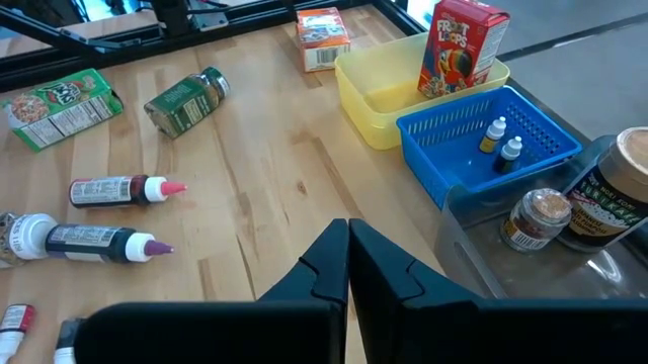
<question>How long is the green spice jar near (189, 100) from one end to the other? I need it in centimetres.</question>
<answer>11 cm</answer>
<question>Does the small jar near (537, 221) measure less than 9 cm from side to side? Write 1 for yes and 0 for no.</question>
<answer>1</answer>
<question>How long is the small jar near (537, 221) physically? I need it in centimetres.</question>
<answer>7 cm</answer>
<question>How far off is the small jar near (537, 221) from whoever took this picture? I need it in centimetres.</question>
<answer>28 cm</answer>
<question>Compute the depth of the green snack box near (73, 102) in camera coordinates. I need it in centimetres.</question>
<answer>43 cm</answer>
